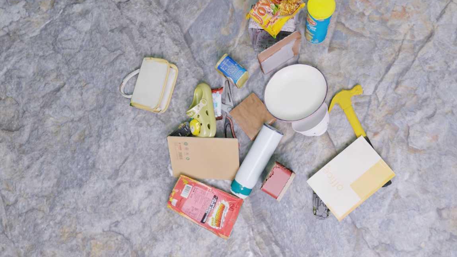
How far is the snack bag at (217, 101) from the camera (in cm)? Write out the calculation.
Edges: (217, 88), (217, 120)
True size ≈ 9.7 cm
Size in pixels = 120 − 88 = 32 px
Focal length ≈ 360 px
Depth = focal length × true size ÷ size in pixels = 360 × 9.7 ÷ 32 = 109.1 cm
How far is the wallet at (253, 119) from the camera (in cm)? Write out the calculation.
Edges: (247, 96), (271, 124)
True size ≈ 11.0 cm
Size in pixels = √((271 − 247)² + (124 − 96)²) = 37 px
Depth = focal length × true size ÷ size in pixels = 360 × 11.0 ÷ 37 = 107.0 cm
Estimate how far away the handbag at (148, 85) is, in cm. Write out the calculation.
Edges: (156, 57), (140, 109)
True size ≈ 16.8 cm
Size in pixels = √((156 − 140)² + (109 − 57)²) = 54 px
Depth = focal length × true size ÷ size in pixels = 360 × 16.8 ÷ 54 = 112.0 cm
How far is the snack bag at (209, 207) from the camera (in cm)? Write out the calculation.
Edges: (171, 192), (236, 220)
True size ≈ 20.7 cm
Size in pixels = √((236 − 171)² + (220 − 192)²) = 71 px
Depth = focal length × true size ÷ size in pixels = 360 × 20.7 ÷ 71 = 105.0 cm
